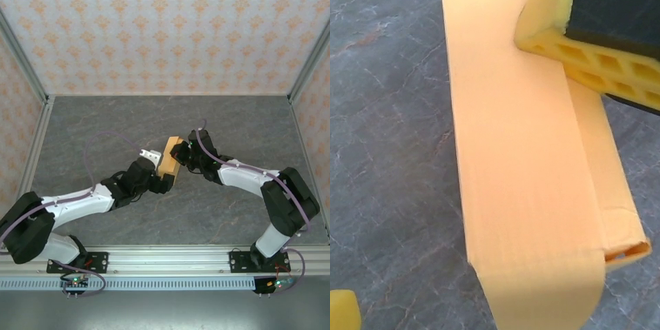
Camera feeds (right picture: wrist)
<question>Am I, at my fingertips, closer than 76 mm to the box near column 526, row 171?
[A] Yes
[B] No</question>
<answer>[A]</answer>
